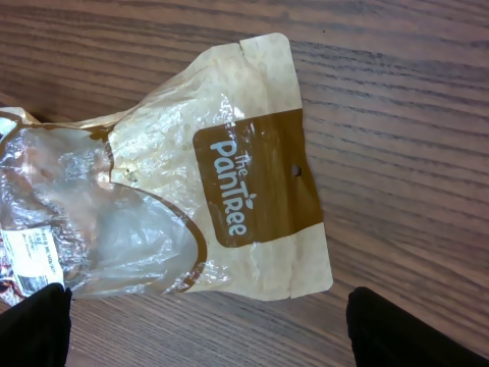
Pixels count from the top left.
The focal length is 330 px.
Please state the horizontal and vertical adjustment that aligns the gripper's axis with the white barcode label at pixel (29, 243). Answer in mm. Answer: left 116 and down 47
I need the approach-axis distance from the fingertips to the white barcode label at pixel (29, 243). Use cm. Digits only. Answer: 9.5
